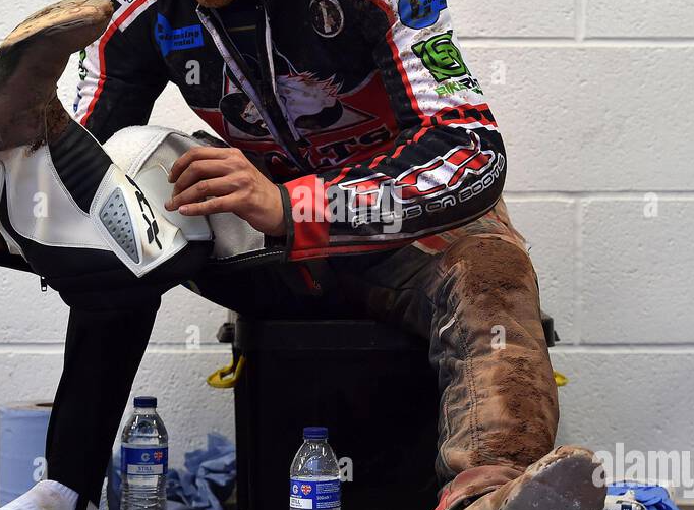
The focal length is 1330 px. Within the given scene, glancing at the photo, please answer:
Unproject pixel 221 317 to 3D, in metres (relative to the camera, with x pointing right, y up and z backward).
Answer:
(-0.25, -0.12, -2.60)

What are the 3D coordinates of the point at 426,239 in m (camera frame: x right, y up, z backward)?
(0.12, 0.02, -1.97)

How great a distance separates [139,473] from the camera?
2231mm

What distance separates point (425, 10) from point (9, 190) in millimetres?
657

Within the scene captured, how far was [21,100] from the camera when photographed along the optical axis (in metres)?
1.74

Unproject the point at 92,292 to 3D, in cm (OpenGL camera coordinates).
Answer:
(-36, -5, -186)

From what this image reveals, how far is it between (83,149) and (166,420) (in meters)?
0.87

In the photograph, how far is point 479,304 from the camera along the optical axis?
1847 millimetres

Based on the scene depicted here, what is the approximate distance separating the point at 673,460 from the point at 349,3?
1.13m

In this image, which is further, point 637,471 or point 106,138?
point 637,471

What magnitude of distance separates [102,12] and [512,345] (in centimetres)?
70

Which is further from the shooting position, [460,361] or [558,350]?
[558,350]

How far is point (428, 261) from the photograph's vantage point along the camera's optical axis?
6.45 ft

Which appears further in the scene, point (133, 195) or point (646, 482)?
point (646, 482)

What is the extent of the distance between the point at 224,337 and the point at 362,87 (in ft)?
1.81

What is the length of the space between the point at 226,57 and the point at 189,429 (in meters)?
0.83

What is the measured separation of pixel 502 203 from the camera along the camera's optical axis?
211 cm

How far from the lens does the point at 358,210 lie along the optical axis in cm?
186

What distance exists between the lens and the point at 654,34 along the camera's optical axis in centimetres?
254

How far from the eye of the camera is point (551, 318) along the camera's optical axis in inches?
92.2

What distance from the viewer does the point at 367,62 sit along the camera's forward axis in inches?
81.4
